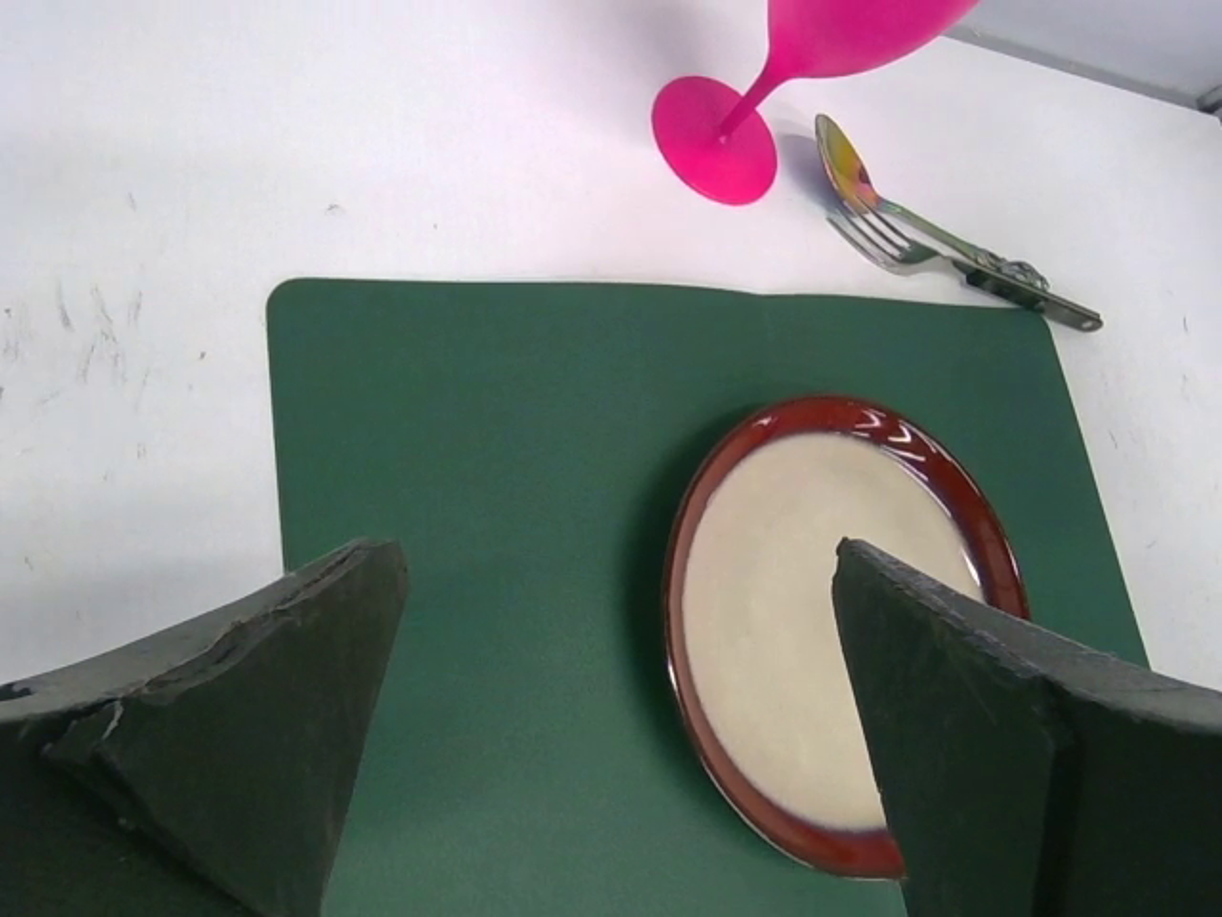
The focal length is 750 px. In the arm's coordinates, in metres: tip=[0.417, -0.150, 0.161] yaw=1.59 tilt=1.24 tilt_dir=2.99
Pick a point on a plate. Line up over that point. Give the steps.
Plate: at (812, 472)
Going straight down, the gripper lands at: (449, 629)
Offset right in the picture ≈ 0.159 m
Offset up in the picture ≈ 0.077 m
Picture right, in the arm's axes = (cos(yaw), sin(yaw)) = (cos(1.59), sin(1.59)) = (-0.019, 1.000)
Picture up, in the arm's axes = (-sin(yaw), cos(yaw)) = (-1.000, -0.019)
Move = offset right × picture right + offset up × picture up = 0.159 × (-0.019, 1.000) + 0.077 × (-1.000, -0.019) = (-0.080, 0.158) m
Target = tip + move = (0.417, -0.150) + (-0.080, 0.158) = (0.337, 0.008) m
Distance to move = √((-0.080)² + 0.158²) = 0.177 m
Already lined up (within 0.02 m)? 0.177 ≥ 0.02, so no
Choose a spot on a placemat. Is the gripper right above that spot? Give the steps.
Placemat: at (520, 430)
Going straight down, the gripper lands at: (449, 629)
Offset right in the picture ≈ 0.023 m
Offset up in the picture ≈ 0.079 m
Picture right, in the arm's axes = (cos(yaw), sin(yaw)) = (cos(1.59), sin(1.59)) = (-0.019, 1.000)
Picture up, in the arm's axes = (-sin(yaw), cos(yaw)) = (-1.000, -0.019)
Move = offset right × picture right + offset up × picture up = 0.023 × (-0.019, 1.000) + 0.079 × (-1.000, -0.019) = (-0.079, 0.021) m
Target = tip + move = (0.417, -0.150) + (-0.079, 0.021) = (0.338, -0.129) m
Distance to move = √((-0.079)² + 0.021²) = 0.082 m
Lined up (within 0.02 m)? 0.082 ≥ 0.02, so no
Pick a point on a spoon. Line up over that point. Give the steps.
Spoon: at (846, 170)
Going straight down, the gripper lands at: (449, 629)
Offset right in the picture ≈ 0.191 m
Offset up in the picture ≈ 0.250 m
Picture right, in the arm's axes = (cos(yaw), sin(yaw)) = (cos(1.59), sin(1.59)) = (-0.019, 1.000)
Picture up, in the arm's axes = (-sin(yaw), cos(yaw)) = (-1.000, -0.019)
Move = offset right × picture right + offset up × picture up = 0.191 × (-0.019, 1.000) + 0.250 × (-1.000, -0.019) = (-0.254, 0.186) m
Target = tip + move = (0.417, -0.150) + (-0.254, 0.186) = (0.163, 0.036) m
Distance to move = √((-0.254)² + 0.186²) = 0.315 m
Already lined up (within 0.02 m)? 0.315 ≥ 0.02, so no
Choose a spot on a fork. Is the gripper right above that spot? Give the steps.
Fork: at (871, 234)
Going straight down, the gripper lands at: (449, 629)
Offset right in the picture ≈ 0.219 m
Offset up in the picture ≈ 0.229 m
Picture right, in the arm's axes = (cos(yaw), sin(yaw)) = (cos(1.59), sin(1.59)) = (-0.019, 1.000)
Picture up, in the arm's axes = (-sin(yaw), cos(yaw)) = (-1.000, -0.019)
Move = offset right × picture right + offset up × picture up = 0.219 × (-0.019, 1.000) + 0.229 × (-1.000, -0.019) = (-0.233, 0.215) m
Target = tip + move = (0.417, -0.150) + (-0.233, 0.215) = (0.184, 0.065) m
Distance to move = √((-0.233)² + 0.215²) = 0.317 m
Lined up (within 0.02 m)? 0.317 ≥ 0.02, so no
